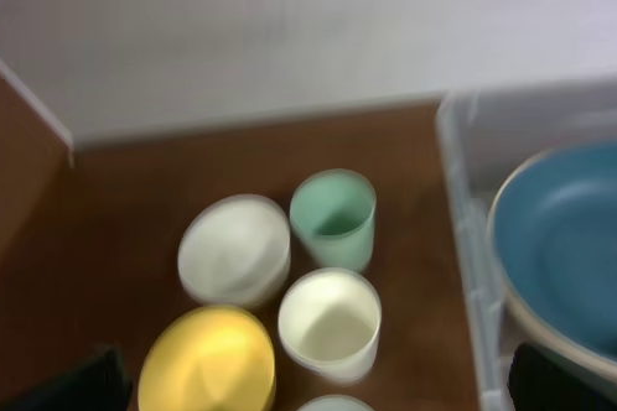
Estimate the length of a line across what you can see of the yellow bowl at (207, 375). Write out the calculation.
True span ≈ 11.7 cm
Edge pixels: (141, 375), (274, 375)
Span in the image = 274 - 141 = 133 px
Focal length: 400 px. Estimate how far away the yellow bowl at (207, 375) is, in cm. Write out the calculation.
Depth = focal length × true span / span in the image = 400 × 11.7 / 133 = 35.2 cm
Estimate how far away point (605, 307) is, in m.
0.317
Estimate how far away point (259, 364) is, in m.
0.372
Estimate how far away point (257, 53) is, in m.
0.534
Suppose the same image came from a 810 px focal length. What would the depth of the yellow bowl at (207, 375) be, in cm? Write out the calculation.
Depth = focal length × true span / span in the image = 810 × 11.7 / 133 = 71.3 cm
